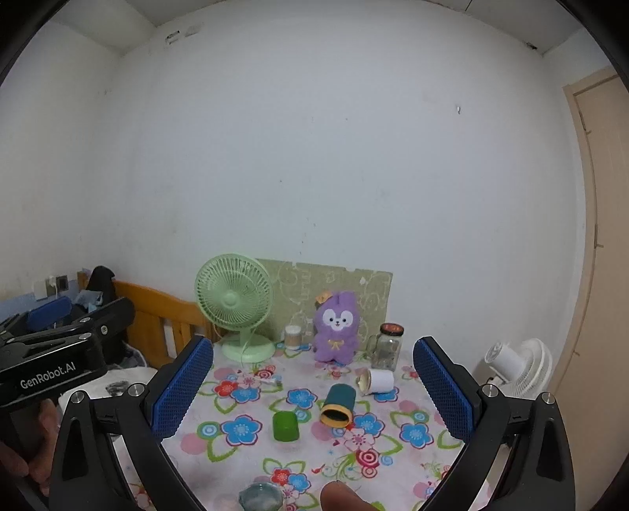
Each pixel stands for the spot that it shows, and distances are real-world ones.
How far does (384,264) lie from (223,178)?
0.613m

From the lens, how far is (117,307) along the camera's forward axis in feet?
0.366

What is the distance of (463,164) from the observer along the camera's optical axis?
666 mm

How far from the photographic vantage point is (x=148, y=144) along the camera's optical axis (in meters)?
0.750

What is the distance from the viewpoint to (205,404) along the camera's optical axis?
1.494 feet

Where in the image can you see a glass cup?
(261, 497)

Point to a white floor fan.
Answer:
(519, 369)

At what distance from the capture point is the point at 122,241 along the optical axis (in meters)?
0.832

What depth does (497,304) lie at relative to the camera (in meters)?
0.727

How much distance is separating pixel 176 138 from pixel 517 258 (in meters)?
1.408

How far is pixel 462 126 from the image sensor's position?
64.0 centimetres

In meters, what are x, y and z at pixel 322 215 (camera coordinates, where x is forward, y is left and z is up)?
(0.749, -0.031, 0.168)

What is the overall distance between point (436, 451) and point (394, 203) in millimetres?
694

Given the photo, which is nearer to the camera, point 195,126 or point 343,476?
point 343,476

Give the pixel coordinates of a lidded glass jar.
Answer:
[387,346]

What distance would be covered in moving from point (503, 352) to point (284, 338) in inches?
30.29

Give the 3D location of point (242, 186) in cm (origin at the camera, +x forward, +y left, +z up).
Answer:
(75.3, 23.2, 27.6)

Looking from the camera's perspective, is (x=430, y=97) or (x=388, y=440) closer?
(x=388, y=440)

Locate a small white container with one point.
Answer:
[293,337]

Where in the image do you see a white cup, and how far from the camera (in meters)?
(375, 381), 0.535 meters

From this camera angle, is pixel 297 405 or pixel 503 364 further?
pixel 503 364

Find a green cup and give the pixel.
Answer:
(285, 426)

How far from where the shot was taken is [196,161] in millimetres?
749
